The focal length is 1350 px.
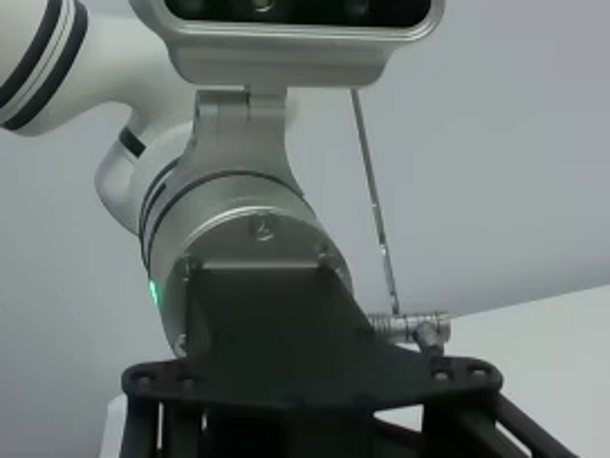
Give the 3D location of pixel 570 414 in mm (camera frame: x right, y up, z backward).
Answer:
(134, -93, -687)

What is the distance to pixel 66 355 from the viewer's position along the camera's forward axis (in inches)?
34.19

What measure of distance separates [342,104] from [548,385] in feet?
0.774

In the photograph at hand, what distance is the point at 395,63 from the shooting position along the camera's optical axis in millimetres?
857

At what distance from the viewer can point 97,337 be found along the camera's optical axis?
86.7 cm

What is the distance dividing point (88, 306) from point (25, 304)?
1.56 inches

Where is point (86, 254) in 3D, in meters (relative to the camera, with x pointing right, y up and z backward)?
(-0.139, -0.016, -0.857)

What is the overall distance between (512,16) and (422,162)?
10.7 cm

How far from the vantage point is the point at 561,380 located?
733mm

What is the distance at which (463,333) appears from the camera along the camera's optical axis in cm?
84.0

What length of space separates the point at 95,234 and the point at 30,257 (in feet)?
0.143

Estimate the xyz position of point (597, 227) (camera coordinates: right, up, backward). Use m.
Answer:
(0.189, 0.001, -0.879)

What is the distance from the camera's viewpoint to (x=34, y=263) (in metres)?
0.856

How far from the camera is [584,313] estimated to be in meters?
0.837

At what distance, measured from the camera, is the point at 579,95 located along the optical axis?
2.836 ft

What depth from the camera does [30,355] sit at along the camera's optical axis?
867 mm
